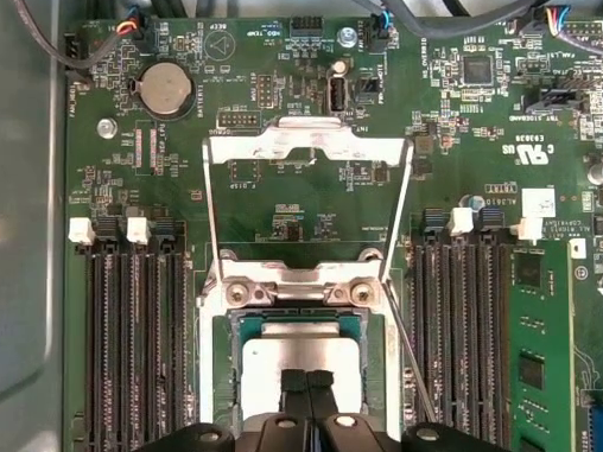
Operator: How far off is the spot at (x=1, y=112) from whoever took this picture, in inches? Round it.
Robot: 6 inches
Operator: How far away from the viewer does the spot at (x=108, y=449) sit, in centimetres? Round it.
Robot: 18 centimetres
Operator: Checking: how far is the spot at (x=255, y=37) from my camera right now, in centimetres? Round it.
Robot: 18 centimetres
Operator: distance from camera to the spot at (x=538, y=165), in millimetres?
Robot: 187 millimetres
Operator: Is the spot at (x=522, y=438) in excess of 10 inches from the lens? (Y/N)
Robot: N
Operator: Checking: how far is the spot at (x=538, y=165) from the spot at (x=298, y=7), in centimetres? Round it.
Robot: 12 centimetres
